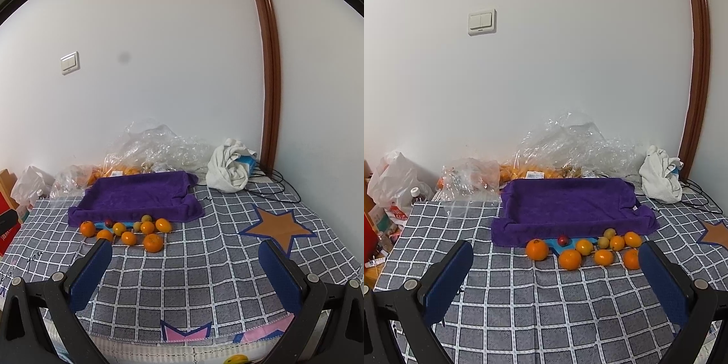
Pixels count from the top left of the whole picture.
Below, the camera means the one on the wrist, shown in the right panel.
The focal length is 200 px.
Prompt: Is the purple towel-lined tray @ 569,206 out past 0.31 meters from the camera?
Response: Yes

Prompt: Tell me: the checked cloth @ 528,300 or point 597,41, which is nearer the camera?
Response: The checked cloth @ 528,300

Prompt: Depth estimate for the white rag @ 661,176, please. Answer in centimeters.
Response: 52.3 centimeters

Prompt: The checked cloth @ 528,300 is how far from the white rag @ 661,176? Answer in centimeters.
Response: 49.7 centimeters

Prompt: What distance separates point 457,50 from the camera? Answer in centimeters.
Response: 48.9 centimeters

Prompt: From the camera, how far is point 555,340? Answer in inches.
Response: 8.5 inches

